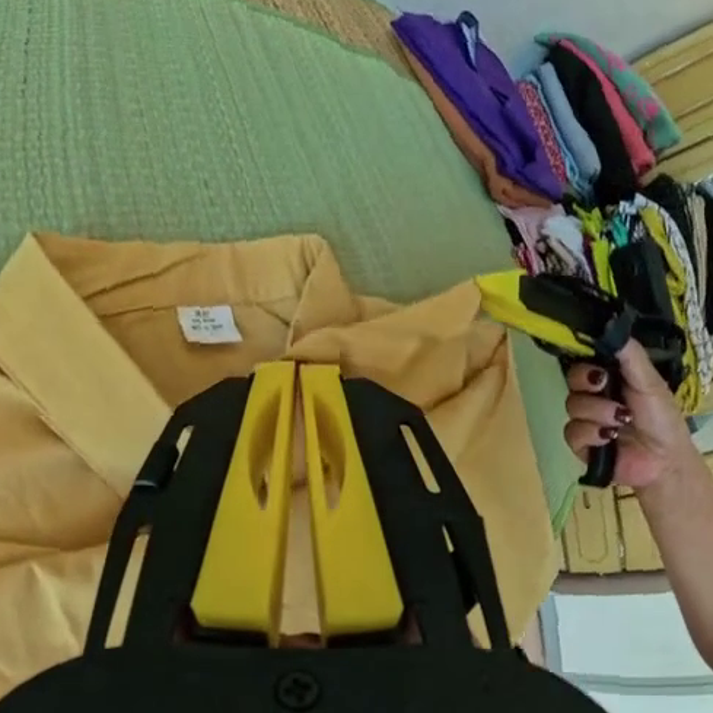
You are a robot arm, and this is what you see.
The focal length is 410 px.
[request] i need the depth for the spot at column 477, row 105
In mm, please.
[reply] about 747 mm
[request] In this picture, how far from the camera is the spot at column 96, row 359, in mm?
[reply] about 194 mm
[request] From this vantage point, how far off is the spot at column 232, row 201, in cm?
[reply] about 33.0 cm
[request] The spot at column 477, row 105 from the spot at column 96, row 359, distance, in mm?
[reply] about 852 mm
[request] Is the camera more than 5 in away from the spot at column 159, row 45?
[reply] yes
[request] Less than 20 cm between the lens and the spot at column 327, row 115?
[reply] no
